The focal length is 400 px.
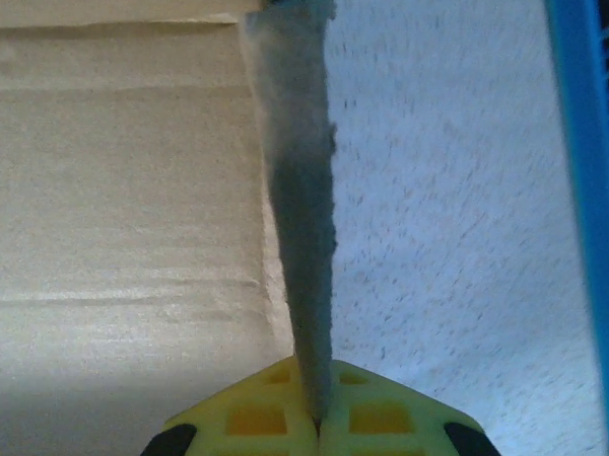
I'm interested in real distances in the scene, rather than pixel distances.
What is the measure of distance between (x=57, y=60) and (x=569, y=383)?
431 millimetres

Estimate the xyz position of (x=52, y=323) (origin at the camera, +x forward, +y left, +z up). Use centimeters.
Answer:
(20.5, 13.0, -4.9)

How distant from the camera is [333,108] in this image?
26.1 cm

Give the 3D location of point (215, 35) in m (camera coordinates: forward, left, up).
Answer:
(0.215, 0.048, 0.103)

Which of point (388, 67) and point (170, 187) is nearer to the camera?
point (170, 187)

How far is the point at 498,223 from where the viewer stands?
30.5 centimetres

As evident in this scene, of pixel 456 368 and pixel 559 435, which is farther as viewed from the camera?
pixel 559 435

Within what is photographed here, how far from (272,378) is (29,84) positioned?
20.7cm

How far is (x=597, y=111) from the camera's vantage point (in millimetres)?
362

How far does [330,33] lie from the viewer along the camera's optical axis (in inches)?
10.29

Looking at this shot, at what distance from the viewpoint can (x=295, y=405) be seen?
6.9cm

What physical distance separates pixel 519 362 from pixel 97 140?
0.334 m

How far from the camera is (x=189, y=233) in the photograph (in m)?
0.218

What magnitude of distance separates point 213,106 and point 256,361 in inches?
5.66

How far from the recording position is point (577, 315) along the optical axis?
332 mm

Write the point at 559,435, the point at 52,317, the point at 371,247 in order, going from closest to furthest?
the point at 52,317 → the point at 371,247 → the point at 559,435

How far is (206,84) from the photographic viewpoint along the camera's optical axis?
0.708ft

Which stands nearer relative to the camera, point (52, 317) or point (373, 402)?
point (373, 402)

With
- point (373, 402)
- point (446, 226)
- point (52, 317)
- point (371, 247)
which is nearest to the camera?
point (373, 402)

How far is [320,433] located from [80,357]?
0.628 feet

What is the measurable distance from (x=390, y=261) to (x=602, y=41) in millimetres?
300

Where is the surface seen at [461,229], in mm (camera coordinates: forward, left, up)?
(293, -117, -1)

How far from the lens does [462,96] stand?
11.67 inches
